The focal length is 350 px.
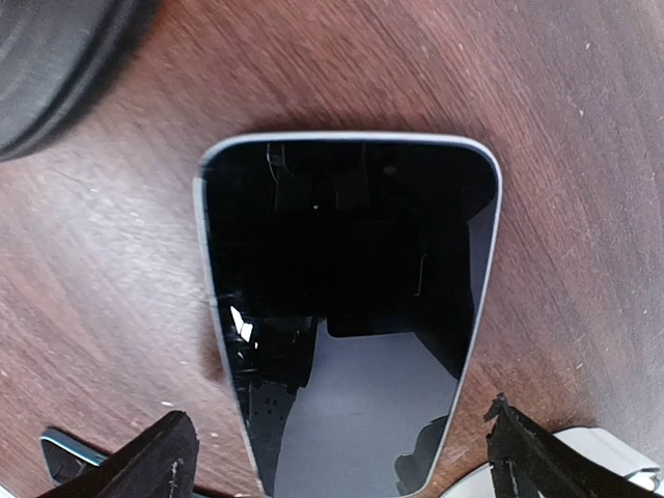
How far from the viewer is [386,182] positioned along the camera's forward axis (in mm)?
83

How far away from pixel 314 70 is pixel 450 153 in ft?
0.125

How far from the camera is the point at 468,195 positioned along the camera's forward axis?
8.6 centimetres

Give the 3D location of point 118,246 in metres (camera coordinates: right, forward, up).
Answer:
(-0.062, 0.087, 0.000)

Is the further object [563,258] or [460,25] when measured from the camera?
[563,258]

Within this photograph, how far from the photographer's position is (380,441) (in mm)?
117

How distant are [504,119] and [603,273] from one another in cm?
7.0

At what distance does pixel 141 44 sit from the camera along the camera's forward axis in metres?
0.068

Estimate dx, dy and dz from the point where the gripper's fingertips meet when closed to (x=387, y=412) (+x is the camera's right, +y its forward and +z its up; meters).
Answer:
(0.016, 0.020, -0.003)

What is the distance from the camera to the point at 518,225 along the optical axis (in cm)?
9.2

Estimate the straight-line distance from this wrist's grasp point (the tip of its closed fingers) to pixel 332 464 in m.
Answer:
0.042

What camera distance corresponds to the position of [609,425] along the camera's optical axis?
0.461ft

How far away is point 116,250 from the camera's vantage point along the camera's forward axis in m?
0.088

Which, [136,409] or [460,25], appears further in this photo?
[136,409]

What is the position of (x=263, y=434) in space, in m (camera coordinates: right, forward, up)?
(-0.026, 0.111, -0.066)

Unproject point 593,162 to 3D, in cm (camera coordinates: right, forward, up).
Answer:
(7.9, 8.6, 2.6)

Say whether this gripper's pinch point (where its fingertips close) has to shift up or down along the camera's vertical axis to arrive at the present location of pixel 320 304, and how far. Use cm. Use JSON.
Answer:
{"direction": "up", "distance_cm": 3.9}

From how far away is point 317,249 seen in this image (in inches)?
3.46

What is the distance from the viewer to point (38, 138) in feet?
0.212

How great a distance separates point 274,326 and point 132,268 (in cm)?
4.5

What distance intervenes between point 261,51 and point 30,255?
0.098m

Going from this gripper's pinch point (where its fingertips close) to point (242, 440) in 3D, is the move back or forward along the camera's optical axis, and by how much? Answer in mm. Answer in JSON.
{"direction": "forward", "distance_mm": 26}

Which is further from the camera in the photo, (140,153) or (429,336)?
(429,336)

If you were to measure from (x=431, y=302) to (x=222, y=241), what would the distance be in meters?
0.059

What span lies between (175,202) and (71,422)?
12.6 centimetres
